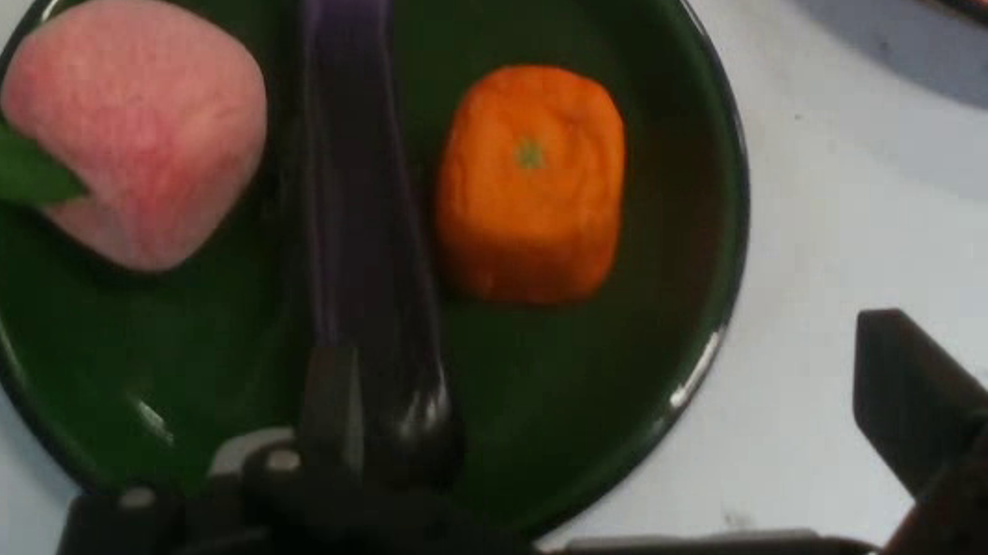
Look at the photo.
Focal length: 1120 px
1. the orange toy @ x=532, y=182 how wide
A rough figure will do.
Around 0.05 m, I'd say.
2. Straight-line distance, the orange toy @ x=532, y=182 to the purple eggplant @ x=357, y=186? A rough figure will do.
It comes to 0.05 m.
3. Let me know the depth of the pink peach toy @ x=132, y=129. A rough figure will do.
Around 0.29 m.
